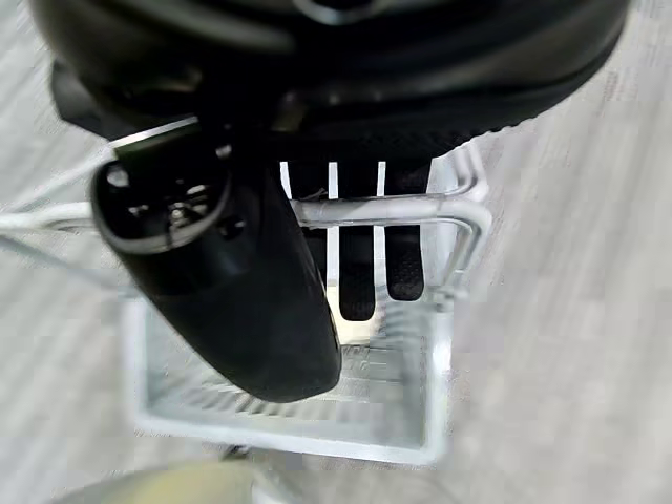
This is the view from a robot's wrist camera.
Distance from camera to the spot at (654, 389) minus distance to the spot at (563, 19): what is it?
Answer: The camera's distance to the spot at (654, 389) is greater than its distance to the spot at (563, 19) by 55.0 cm.
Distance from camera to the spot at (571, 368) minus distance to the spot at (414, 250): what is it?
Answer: The camera's distance to the spot at (571, 368) is greater than its distance to the spot at (414, 250) by 49.8 cm.
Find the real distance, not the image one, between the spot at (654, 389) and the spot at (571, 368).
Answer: Going straight from the spot at (654, 389) to the spot at (571, 368) covers 16.5 cm.
